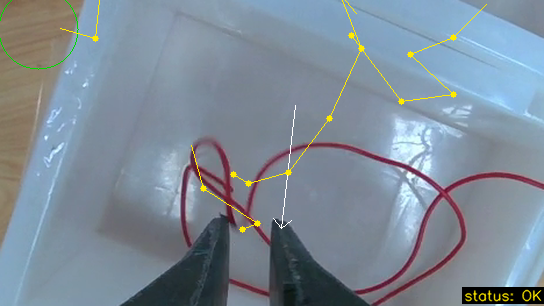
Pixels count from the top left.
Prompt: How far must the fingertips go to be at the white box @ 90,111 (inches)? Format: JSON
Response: {"answer_in": 2.2}

